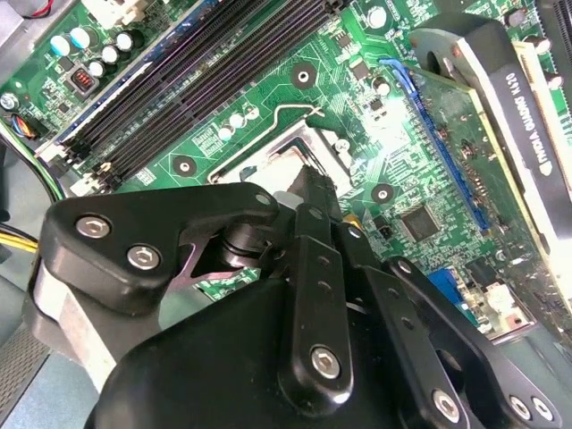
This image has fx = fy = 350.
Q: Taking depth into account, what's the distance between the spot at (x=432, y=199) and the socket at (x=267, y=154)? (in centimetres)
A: About 9.4 cm
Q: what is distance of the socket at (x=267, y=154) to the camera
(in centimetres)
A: About 17.7 cm
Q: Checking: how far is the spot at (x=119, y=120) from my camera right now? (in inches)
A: About 6.6 in
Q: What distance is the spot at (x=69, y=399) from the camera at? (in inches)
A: About 5.2 in
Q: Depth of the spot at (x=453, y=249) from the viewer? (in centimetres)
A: About 21.2 cm
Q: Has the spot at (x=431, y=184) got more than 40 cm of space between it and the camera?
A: No
